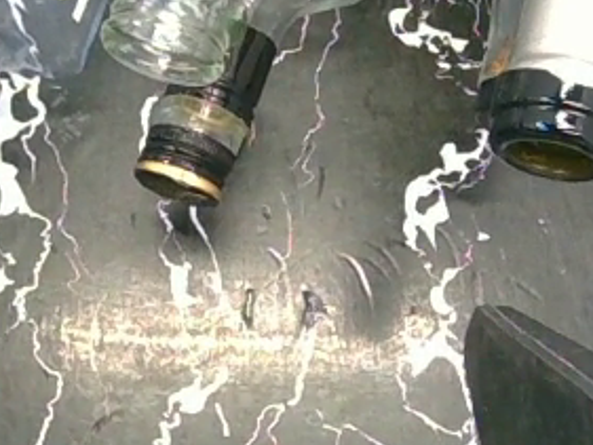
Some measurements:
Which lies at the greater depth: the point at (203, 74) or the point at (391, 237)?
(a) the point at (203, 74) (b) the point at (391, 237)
(b)
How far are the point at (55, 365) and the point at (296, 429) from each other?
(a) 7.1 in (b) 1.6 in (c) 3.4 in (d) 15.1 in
(c)
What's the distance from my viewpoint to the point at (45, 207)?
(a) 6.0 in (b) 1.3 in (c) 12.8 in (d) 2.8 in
(c)
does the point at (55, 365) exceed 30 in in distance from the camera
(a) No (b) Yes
(a)
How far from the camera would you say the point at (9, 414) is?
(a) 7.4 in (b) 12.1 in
(b)
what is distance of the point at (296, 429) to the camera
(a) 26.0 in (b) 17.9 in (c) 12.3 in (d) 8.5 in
(c)
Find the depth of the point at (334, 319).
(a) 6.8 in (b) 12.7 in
(b)
